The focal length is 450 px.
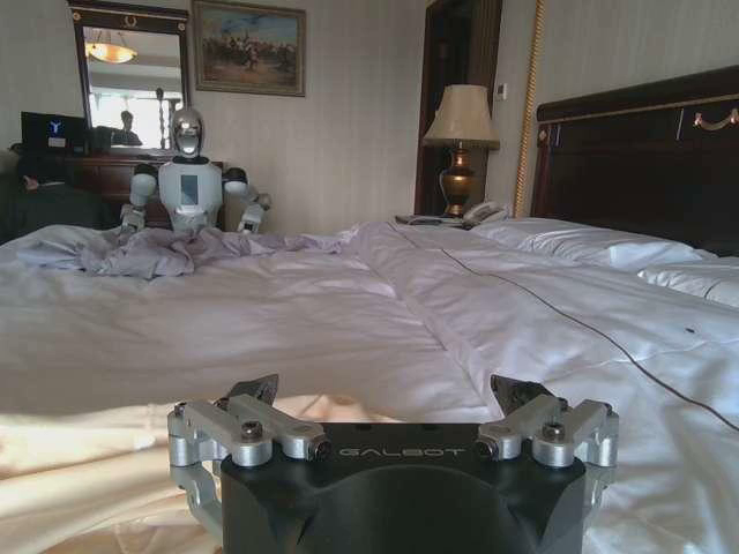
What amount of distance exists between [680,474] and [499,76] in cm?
262.1

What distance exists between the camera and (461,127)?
241.1 centimetres

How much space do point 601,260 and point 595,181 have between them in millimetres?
662

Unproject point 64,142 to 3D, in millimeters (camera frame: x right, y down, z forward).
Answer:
(-1886, -866, 2814)

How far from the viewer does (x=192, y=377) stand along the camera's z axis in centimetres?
59.2

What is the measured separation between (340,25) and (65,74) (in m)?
1.977

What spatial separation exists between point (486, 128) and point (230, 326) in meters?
2.097

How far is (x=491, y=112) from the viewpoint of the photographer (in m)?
2.664

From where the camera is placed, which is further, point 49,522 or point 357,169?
point 357,169

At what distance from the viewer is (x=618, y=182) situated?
67.20 inches

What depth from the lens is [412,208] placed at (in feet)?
12.964

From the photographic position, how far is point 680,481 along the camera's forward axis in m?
0.366

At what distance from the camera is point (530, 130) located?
2309 millimetres

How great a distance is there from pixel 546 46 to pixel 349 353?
214.2 cm

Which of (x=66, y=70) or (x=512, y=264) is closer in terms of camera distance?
(x=512, y=264)

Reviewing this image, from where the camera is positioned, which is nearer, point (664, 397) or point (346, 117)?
point (664, 397)

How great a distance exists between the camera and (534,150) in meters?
2.282

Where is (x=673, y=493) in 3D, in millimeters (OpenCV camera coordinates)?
(245, 169, 354)

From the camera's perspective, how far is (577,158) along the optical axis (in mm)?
1904

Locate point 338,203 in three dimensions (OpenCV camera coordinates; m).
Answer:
(-0.212, -0.640, 3.796)

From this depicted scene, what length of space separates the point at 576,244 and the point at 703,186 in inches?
16.20

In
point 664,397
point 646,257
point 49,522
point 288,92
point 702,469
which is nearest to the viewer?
point 49,522

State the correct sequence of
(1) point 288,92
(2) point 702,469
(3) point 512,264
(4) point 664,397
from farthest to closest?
(1) point 288,92 → (3) point 512,264 → (4) point 664,397 → (2) point 702,469
